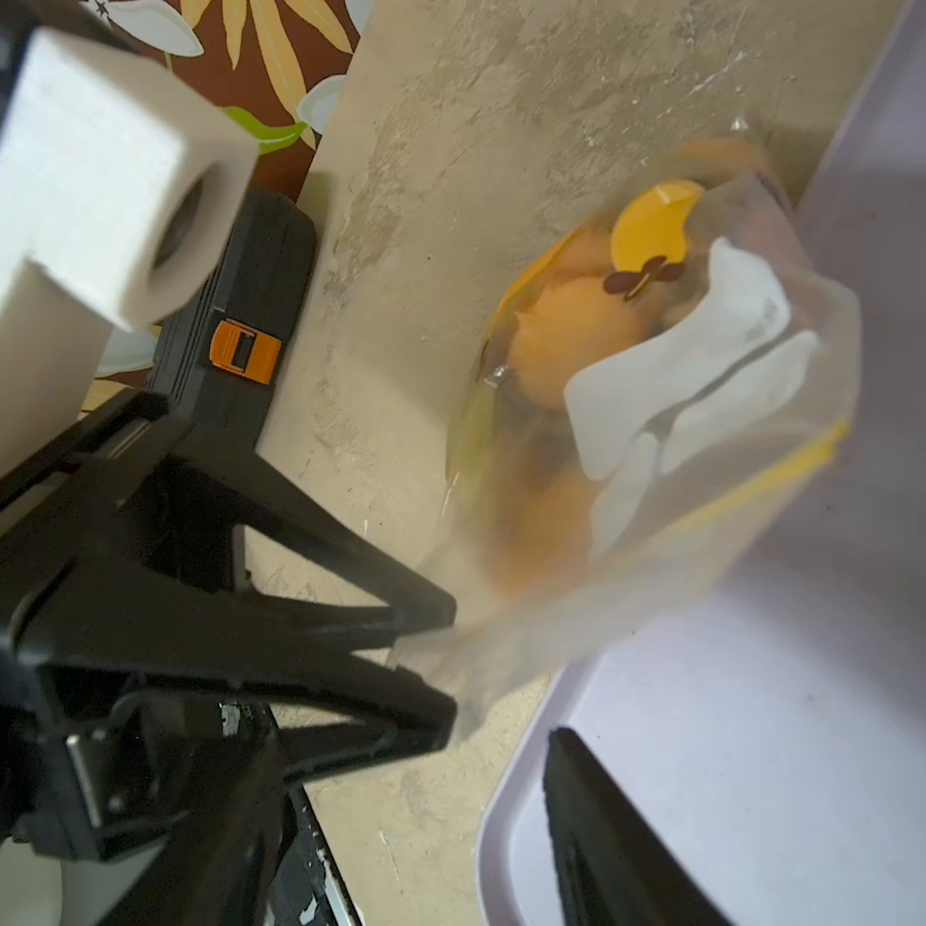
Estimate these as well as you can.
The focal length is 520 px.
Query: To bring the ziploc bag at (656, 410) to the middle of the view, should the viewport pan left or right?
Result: Right
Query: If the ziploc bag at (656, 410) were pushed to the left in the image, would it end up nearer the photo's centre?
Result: Yes
